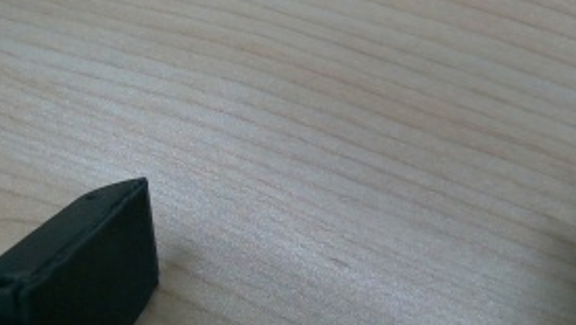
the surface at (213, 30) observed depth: 0.132m
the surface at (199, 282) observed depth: 0.099m
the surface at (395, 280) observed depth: 0.095m
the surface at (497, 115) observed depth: 0.111m
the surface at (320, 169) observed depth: 0.109m
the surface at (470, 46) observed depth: 0.122m
